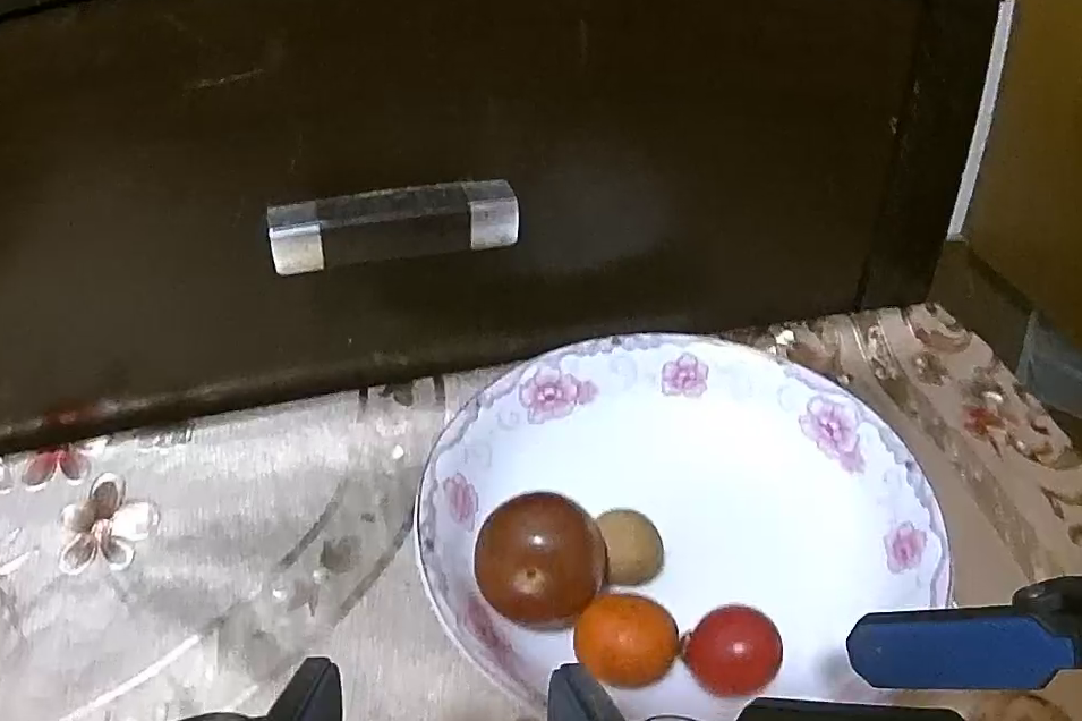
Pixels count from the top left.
Reading the picture like a line of English text, which of the metal handle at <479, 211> or the red tomato at <731, 651> would you reach last?
The red tomato.
If the metal handle were pushed directly away from the red tomato at <731, 651>, would it move to the left or right in the image?
Left.
If this image were projected onto a see-through screen, is the white floral plate at <781, 492> on the left or right for viewers on the projector's side?
Right.
